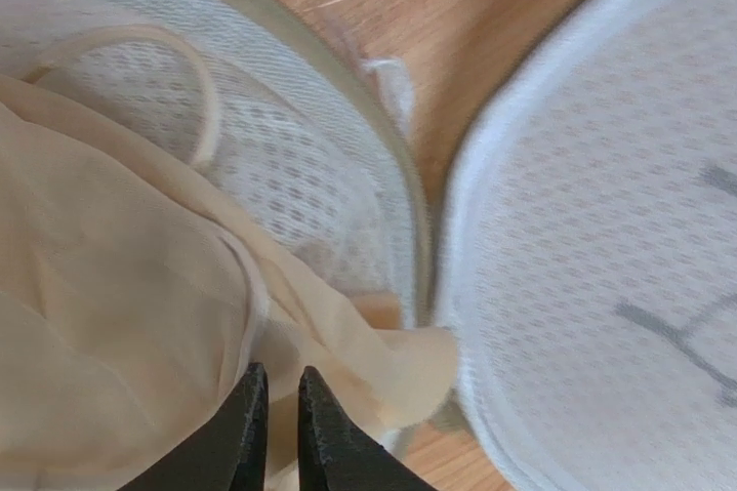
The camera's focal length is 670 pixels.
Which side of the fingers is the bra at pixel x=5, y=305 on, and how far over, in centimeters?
Left: 6.8 cm.
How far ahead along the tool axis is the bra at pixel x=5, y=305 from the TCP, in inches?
0.8 in.
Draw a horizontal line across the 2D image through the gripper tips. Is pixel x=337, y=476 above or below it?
Below.
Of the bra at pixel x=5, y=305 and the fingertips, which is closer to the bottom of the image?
The fingertips.
